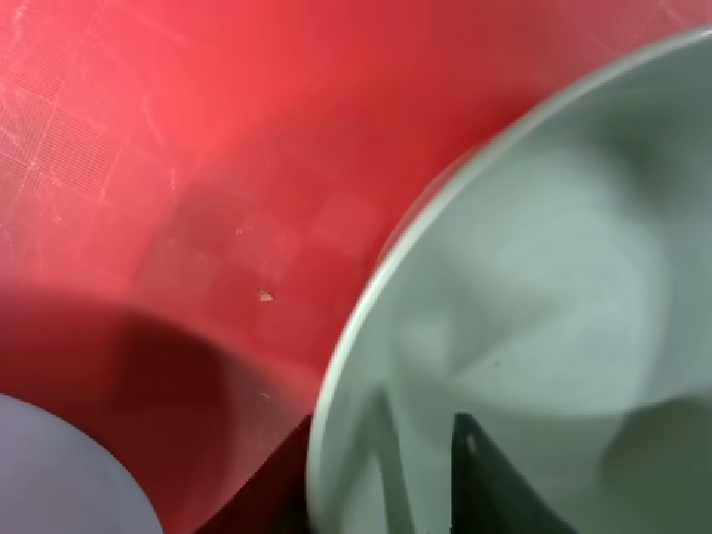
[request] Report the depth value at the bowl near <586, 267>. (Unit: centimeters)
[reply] It's roughly 10.7 centimeters from the lens.
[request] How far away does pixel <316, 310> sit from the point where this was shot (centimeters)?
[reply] 10.5 centimeters from the camera.
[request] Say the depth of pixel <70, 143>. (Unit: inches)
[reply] 3.6 inches or so.
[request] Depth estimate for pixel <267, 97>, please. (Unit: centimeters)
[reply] I'd say 9.0 centimeters.
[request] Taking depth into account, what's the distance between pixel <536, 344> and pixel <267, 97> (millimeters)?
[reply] roughly 79 millimeters
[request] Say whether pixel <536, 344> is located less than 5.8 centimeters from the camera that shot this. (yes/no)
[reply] No.
